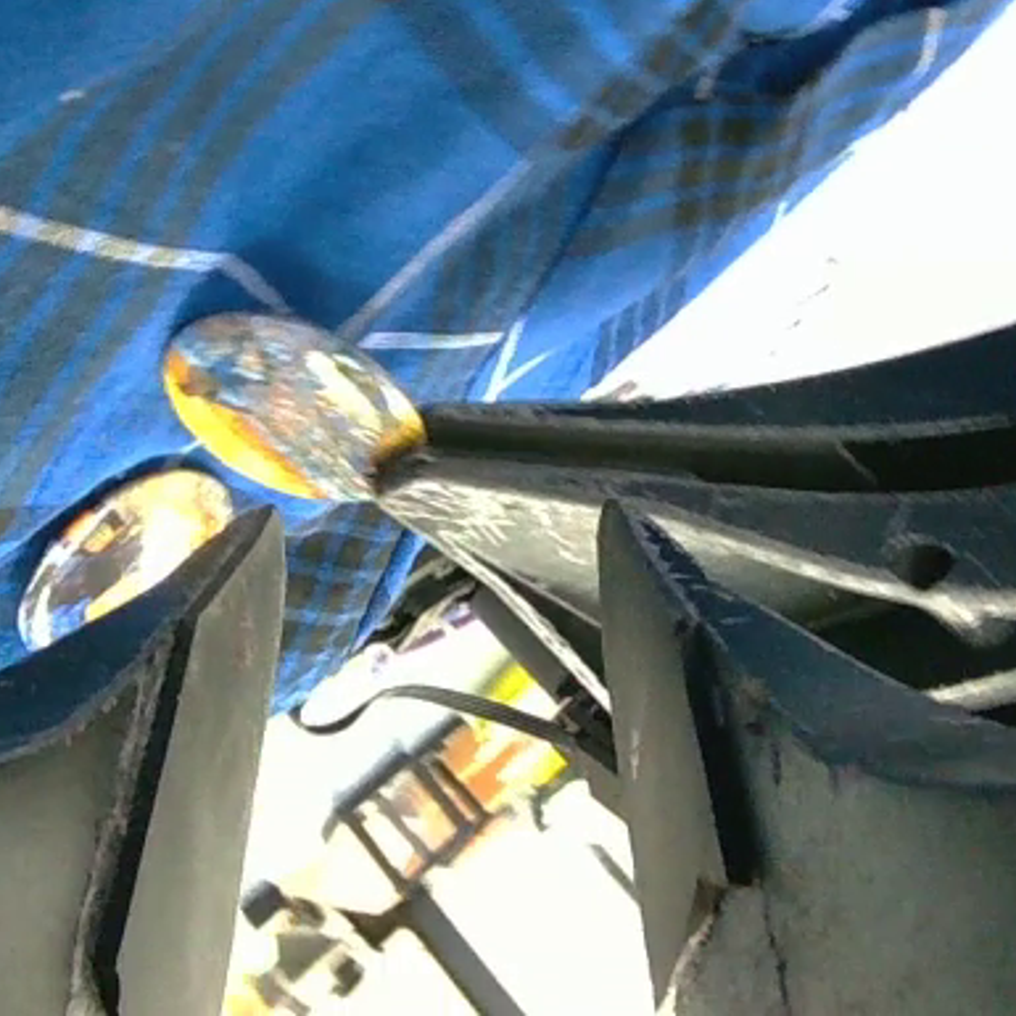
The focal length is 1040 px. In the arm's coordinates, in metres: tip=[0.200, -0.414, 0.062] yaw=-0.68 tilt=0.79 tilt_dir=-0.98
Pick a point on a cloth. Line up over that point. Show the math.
Cloth: at (6, 64)
Going straight down, the gripper lands at: (321, 402)
Offset right in the image ≈ -0.017 m
Offset up in the image ≈ 0.075 m
Image right, in the arm's axes = (cos(yaw), sin(yaw)) = (cos(-0.68), sin(-0.68)) = (0.778, -0.629)
Image up, in the arm's axes = (-sin(yaw), cos(yaw)) = (0.629, 0.778)
Move = offset right × image right + offset up × image up = -0.017 × (0.778, -0.629) + 0.075 × (0.629, 0.778) = (0.034, 0.069) m
New position = tip + move = (0.200, -0.414) + (0.034, 0.069) = (0.234, -0.345) m
Distance to move = √(0.034² + 0.069²) = 0.077 m
Lined up before the move (within 0.02 m)? 0.077 ≥ 0.02, so no
